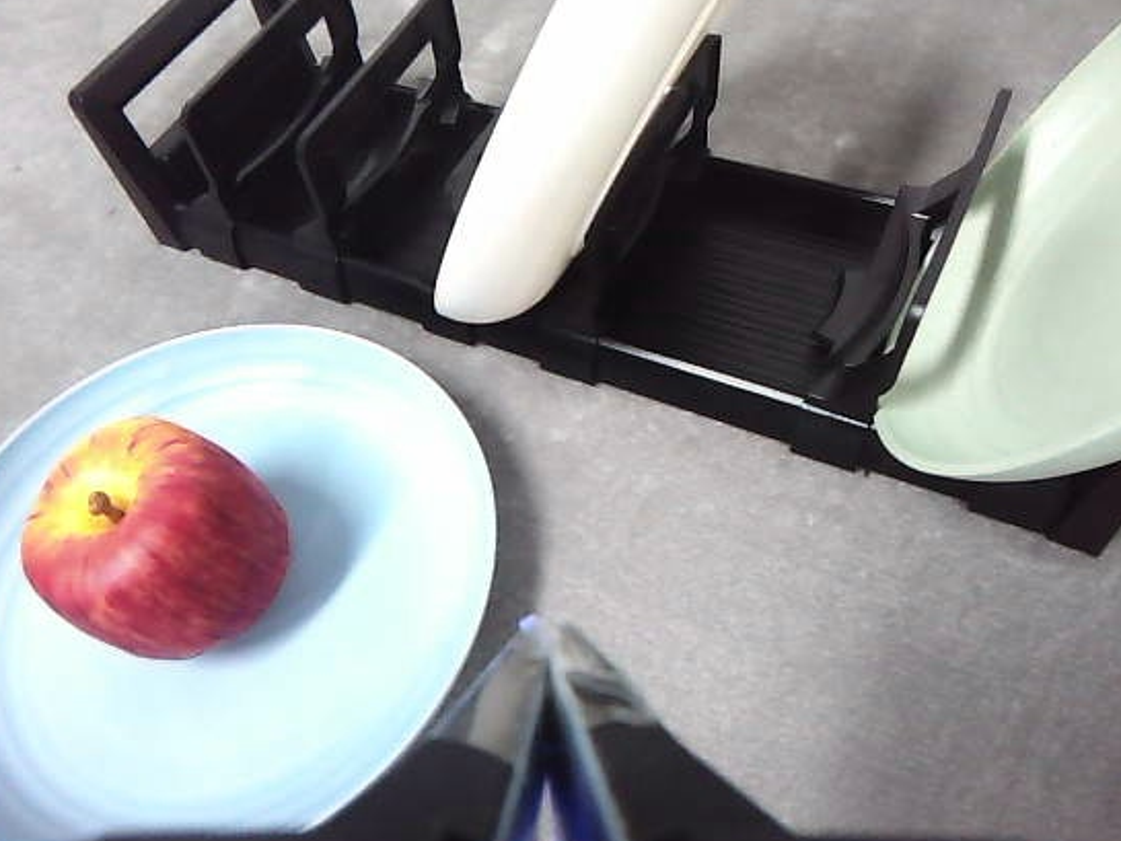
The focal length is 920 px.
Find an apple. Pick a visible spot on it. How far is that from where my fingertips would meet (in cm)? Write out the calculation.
Where the fingertips would meet: pixel (548, 652), depth: about 13.4 cm
Apple: pixel (157, 537), depth: about 26.1 cm
Ahead = object depth - fingertip depth = 26.1 - 13.4 = 12.7 cm
Right of the fingertips: about -11.0 cm
Down from the fingertips: about -0.8 cm
Total distance = sqrt(ahead^2 + right^2 + down^2) = sqrt(12.7^2 + (-11.0)^2 + (-0.8)^2) = 16.8 cm
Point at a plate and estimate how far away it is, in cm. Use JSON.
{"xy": [326, 683], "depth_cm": 29.9}
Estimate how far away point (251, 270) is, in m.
0.409
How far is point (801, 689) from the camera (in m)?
0.285
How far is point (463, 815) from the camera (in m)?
0.081
